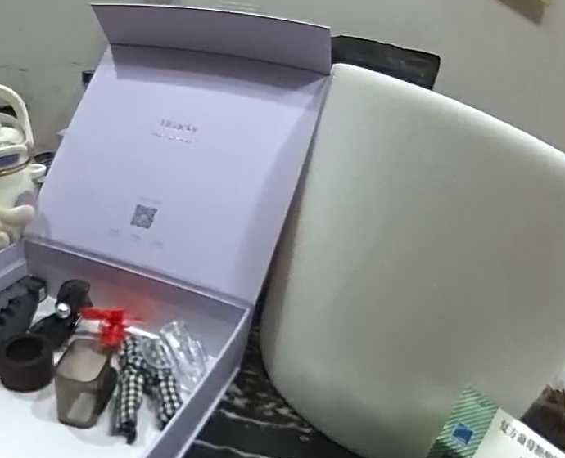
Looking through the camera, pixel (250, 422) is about 34.7 centimeters away.
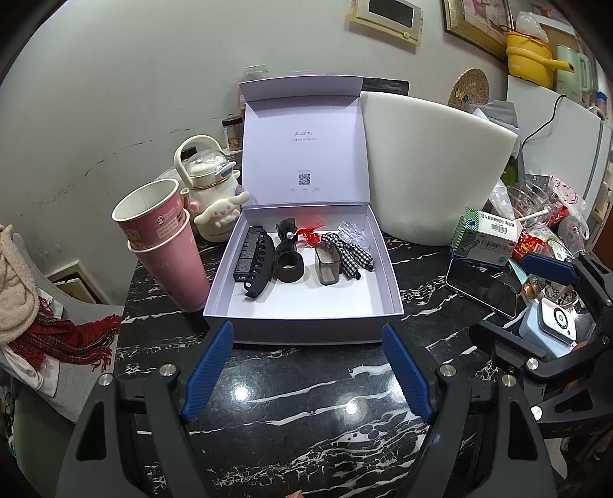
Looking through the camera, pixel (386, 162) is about 35.8 centimeters away.
